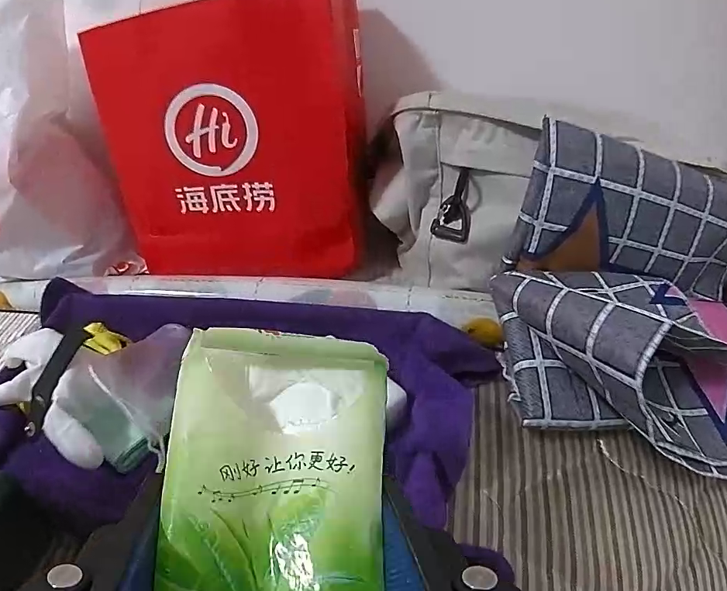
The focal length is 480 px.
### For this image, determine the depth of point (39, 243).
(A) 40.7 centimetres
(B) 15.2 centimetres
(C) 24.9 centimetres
A

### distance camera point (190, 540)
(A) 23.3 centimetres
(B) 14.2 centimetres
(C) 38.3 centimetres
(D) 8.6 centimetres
D

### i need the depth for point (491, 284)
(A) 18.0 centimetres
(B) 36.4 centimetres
B

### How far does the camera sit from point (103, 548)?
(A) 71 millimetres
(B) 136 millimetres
A

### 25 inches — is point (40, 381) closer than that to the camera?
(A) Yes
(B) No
A

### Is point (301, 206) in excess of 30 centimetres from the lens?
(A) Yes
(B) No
A

